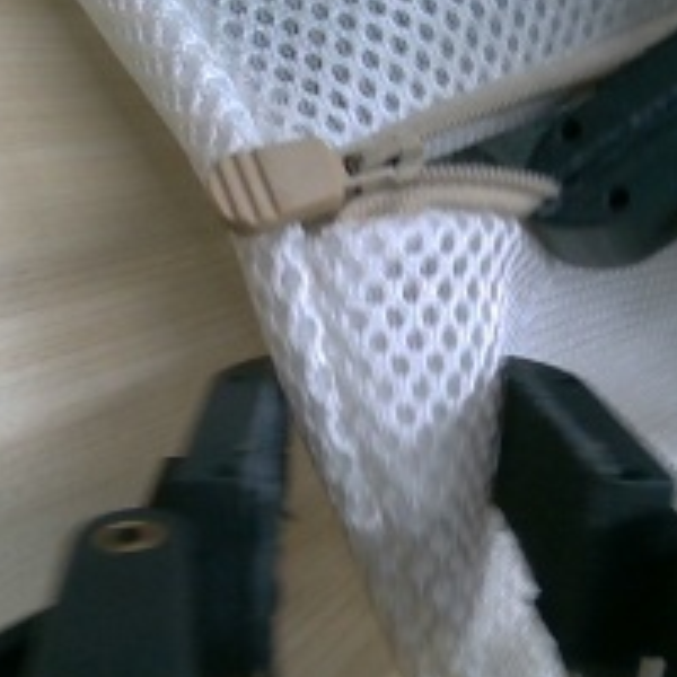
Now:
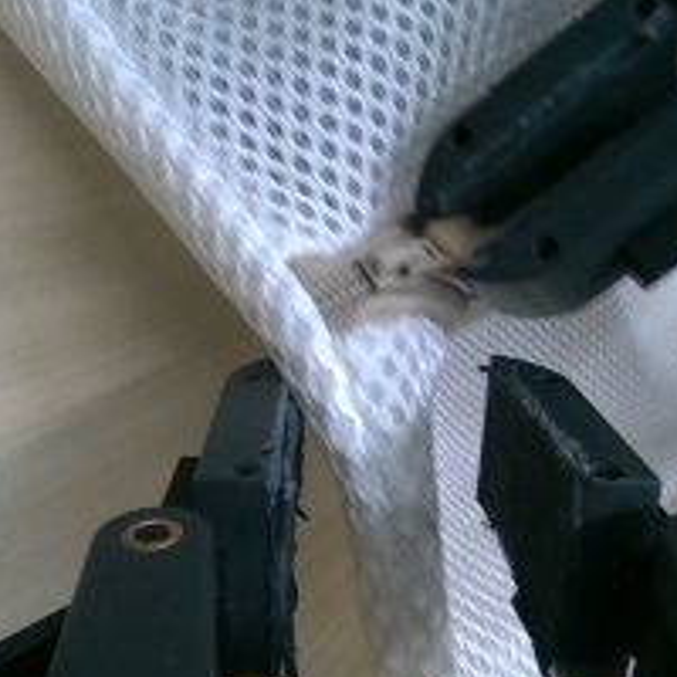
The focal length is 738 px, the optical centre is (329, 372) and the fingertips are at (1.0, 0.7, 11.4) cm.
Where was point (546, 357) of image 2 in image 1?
[609, 317]
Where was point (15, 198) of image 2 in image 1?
[62, 127]
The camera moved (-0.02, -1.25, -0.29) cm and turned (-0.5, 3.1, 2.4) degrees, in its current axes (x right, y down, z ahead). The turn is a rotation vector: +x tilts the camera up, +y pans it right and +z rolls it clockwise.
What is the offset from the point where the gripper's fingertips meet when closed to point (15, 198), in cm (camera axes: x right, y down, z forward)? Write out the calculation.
Same point in image 1: (62, 127)
Lens distortion: small
Corrected for the turn = (62, 127) rotated by (0.5, -3.1, -2.4) degrees = (5, 127)
Parallax in y = 127 - 198 = -71 px
Pixels from centre = 127 - 372 = -245 px
Depth = (focal length * move down - pixels from centre * move ahead) / parallax = (738 * (-1.25) - (-245) * (-0.29)) / (-71) = (-922.5 - 71.05) / (-71) = -993.55 / (-71) = 14.0 cm
Right of the camera = (x - centre x) * depth / focal length = (15 - 329) * 14.0 / 738 = -6.0 cm
Down from the camera = (y - centre y) * depth / focal length = (198 - 372) * 14.0 / 738 = -3.3 cm
From the fingertips = (right, down, depth) - fingertips = (-6.0, -3.3, 14.0) - (1.0, 0.7, 11.4) = (-7.0, -4.0, 2.6) cm
If I closed now, would that point be between the fingertips? no
